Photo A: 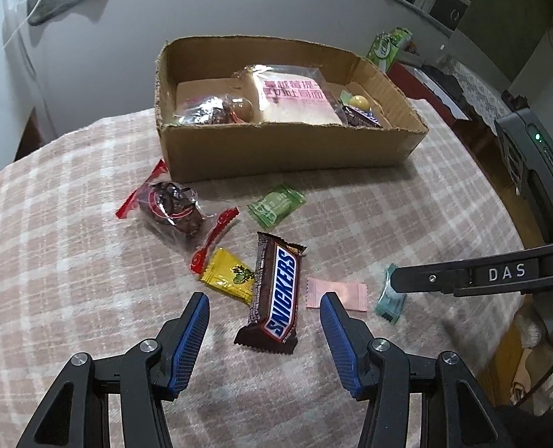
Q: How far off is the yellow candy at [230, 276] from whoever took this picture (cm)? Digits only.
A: 16.0
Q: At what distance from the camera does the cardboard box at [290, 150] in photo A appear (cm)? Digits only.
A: 19.0
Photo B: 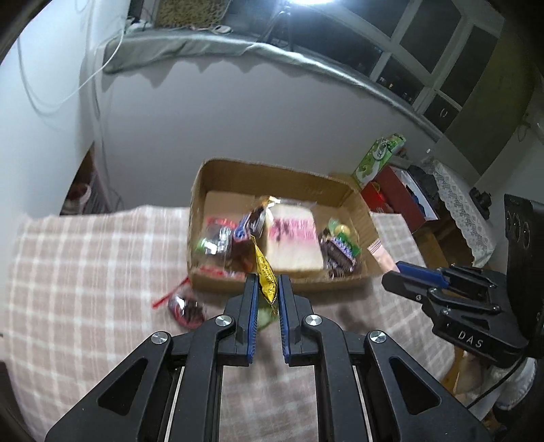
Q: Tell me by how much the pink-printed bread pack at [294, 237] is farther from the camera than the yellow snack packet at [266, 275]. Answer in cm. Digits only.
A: 15.1
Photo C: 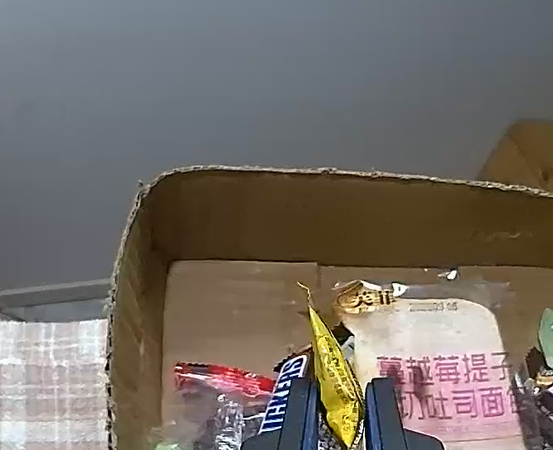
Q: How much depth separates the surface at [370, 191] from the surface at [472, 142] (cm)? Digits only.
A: 60.0
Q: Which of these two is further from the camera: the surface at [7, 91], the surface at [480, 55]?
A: surface at [480, 55]
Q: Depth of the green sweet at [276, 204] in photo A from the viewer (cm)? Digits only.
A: 19.8
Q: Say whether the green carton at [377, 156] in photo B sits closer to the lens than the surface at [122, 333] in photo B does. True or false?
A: False
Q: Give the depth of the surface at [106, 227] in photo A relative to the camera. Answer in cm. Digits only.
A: 16.1
